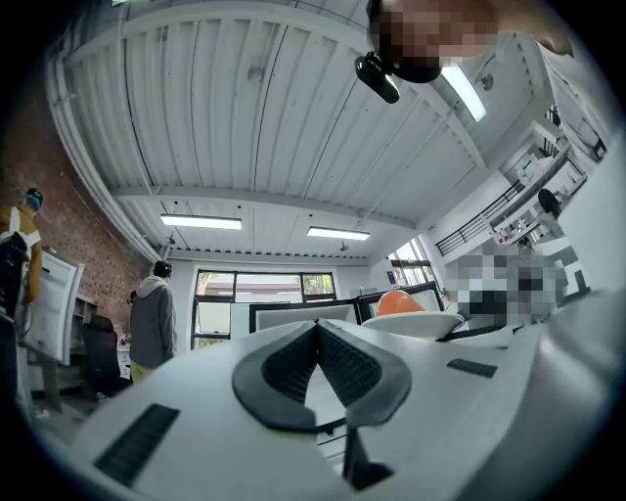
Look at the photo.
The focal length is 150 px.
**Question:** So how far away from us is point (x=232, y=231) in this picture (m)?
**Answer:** about 2.58m

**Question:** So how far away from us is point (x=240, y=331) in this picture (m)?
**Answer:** about 2.47m

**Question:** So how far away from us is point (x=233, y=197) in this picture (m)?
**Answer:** about 1.72m

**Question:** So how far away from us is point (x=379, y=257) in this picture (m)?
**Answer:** about 4.27m

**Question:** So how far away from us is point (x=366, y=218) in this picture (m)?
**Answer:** about 2.48m

